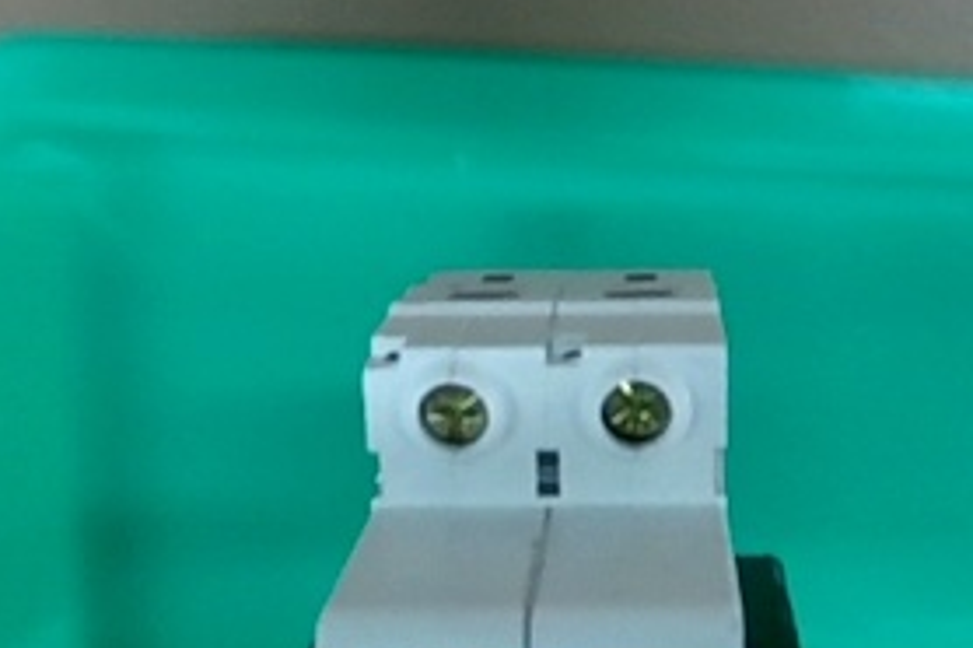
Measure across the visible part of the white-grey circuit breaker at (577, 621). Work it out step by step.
Actual span: about 3.7 cm
Opposite edges: (320, 621), (740, 621)
Apparent span = 740 - 320 = 420 px
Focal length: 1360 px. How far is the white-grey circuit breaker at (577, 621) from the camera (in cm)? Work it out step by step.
Depth = focal length * actual span / apparent span = 1360 * 3.7 / 420 = 12.0 cm
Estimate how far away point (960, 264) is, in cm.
24.5
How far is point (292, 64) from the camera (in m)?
0.216
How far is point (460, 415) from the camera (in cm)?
13.8
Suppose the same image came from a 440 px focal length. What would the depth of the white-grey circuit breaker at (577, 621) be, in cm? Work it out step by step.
Depth = focal length * actual span / apparent span = 440 * 3.7 / 420 = 3.9 cm
